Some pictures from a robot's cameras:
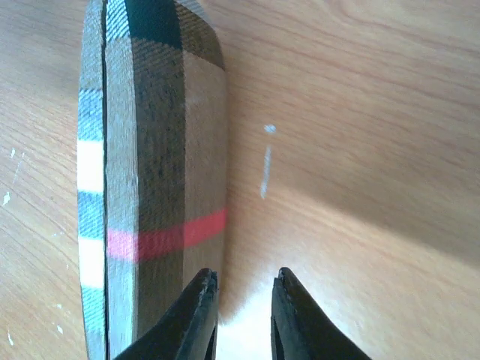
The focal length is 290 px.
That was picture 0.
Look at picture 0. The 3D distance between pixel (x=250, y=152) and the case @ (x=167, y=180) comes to 4.8 cm.
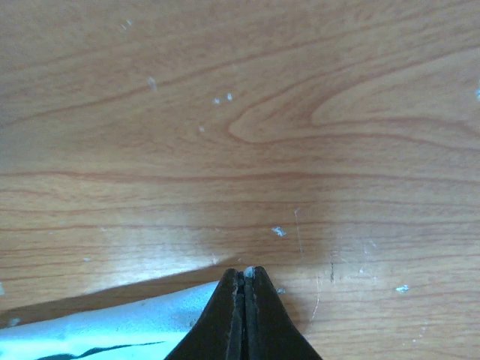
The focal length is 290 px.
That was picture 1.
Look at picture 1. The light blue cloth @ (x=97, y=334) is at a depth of 10.9 cm.
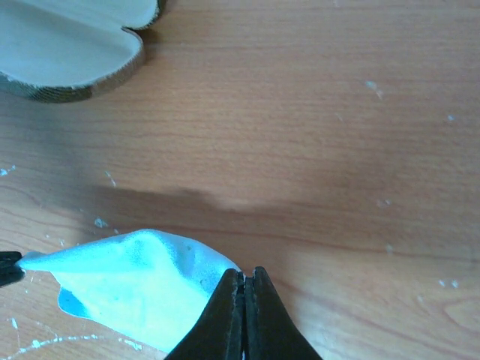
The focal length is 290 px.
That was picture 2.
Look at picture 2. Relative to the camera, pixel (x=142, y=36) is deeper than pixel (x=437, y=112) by 4.0 cm.
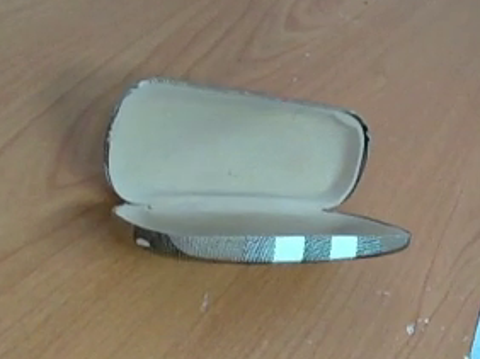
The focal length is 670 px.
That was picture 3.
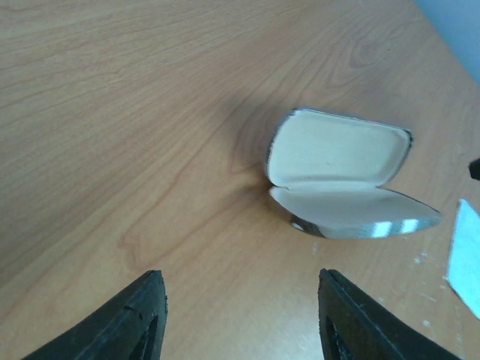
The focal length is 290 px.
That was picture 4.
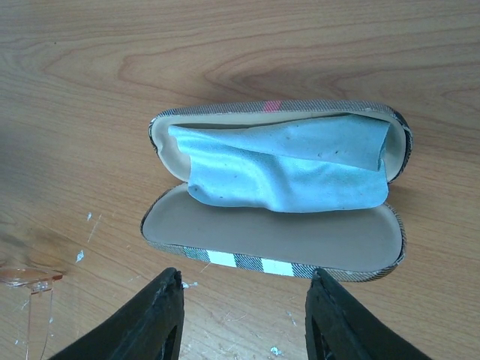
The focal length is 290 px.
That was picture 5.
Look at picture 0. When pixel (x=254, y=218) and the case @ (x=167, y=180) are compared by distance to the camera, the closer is the case @ (x=167, y=180).
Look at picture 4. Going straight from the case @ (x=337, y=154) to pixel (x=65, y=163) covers 20.0 cm.
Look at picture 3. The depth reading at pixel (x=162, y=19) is 41.4 cm.
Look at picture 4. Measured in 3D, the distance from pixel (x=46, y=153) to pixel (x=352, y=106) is 29.2 cm.
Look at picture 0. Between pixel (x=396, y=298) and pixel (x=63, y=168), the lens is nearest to pixel (x=396, y=298).
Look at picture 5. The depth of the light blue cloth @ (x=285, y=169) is 18.9 cm.
